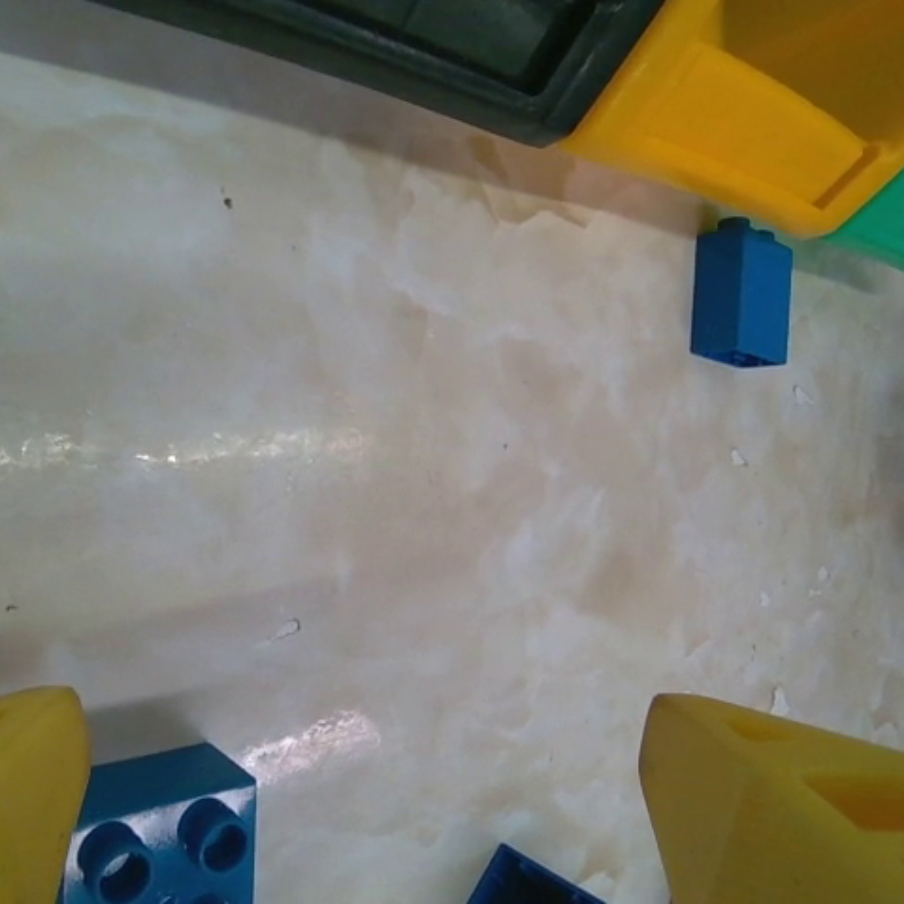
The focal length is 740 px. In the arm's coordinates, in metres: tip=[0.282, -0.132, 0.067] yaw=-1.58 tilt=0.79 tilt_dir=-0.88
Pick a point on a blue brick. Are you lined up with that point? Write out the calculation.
Blue brick: at (155, 829)
Spot straight below the gripper: (185, 648)
Offset right in the image ≈ -0.013 m
Offset up in the image ≈ -0.023 m
Image right, in the arm's axes = (cos(yaw), sin(yaw)) = (cos(-1.58), sin(-1.58)) = (-0.009, -1.000)
Image up, in the arm's axes = (-sin(yaw), cos(yaw)) = (1.000, -0.009)
Move = offset right * image right + offset up * image up = -0.013 * (-0.009, -1.000) + (-0.023) * (1.000, -0.009) = (-0.023, 0.013) m
Target = tip + move = (0.282, -0.132) + (-0.023, 0.013) = (0.259, -0.119) m
Distance to move = sqrt((-0.023)^2 + 0.013^2) = 0.026 m
Lined up (within 0.02 m)? 0.026 >= 0.02, so no
